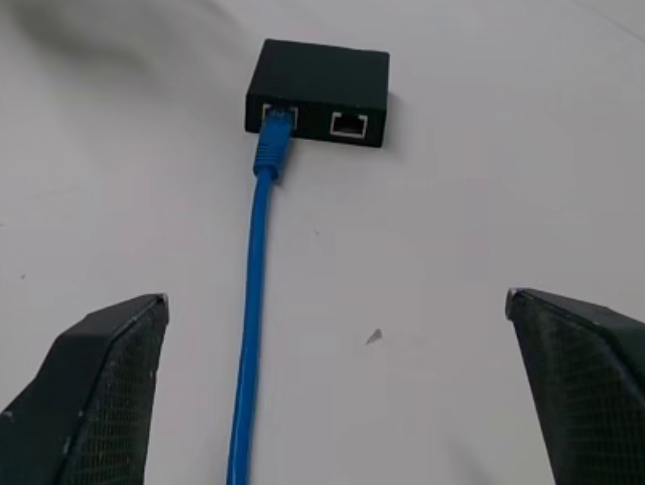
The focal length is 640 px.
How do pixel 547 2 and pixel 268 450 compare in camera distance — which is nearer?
pixel 268 450

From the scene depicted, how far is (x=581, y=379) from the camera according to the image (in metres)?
0.08

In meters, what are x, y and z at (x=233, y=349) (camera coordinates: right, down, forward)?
(-0.026, 0.031, 0.182)

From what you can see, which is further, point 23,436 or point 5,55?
point 5,55

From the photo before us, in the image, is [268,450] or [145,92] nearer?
[268,450]

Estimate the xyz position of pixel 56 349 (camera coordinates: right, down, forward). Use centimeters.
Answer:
(-3.1, 1.3, 7.2)

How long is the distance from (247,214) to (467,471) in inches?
4.34

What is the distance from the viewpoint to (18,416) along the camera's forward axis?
0.206 ft

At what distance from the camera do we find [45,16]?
0.30 metres

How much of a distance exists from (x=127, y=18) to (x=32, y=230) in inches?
5.67

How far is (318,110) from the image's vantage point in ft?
0.81

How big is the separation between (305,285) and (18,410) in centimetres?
14.1

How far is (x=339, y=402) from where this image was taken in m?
0.17

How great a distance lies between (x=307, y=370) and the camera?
0.18m

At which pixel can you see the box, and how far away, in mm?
(320, 93), 247 mm

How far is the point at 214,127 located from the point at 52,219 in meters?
0.08

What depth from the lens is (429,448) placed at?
166 millimetres

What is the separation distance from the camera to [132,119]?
25.1 cm

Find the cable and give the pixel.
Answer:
(251,400)
